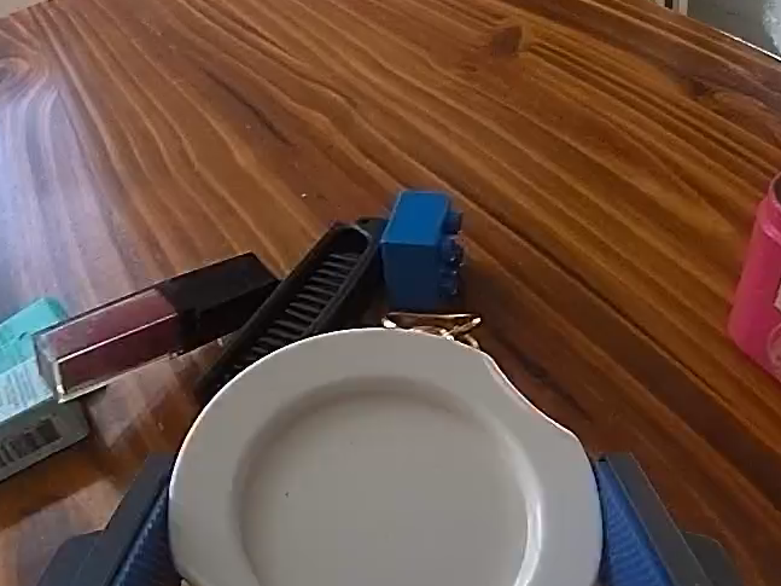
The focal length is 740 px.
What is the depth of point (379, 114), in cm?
39.1
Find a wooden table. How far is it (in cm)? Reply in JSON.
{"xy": [277, 71], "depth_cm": 44.6}
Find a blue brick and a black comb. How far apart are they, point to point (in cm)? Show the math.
Blue brick: at (424, 247), depth ≈ 25.3 cm
Black comb: at (301, 301), depth ≈ 26.5 cm
Gap in the image plane ≈ 4.8 cm
Depth gap = 26.5 − 25.3 = 1.2 cm
Total distance = √(gap in the image plane² + depth gap²) = √(4.8² + 1.2²) = 4.9 cm
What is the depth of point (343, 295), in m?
0.259
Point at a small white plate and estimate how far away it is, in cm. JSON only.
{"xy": [385, 555], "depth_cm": 10.4}
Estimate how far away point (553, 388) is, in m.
0.237
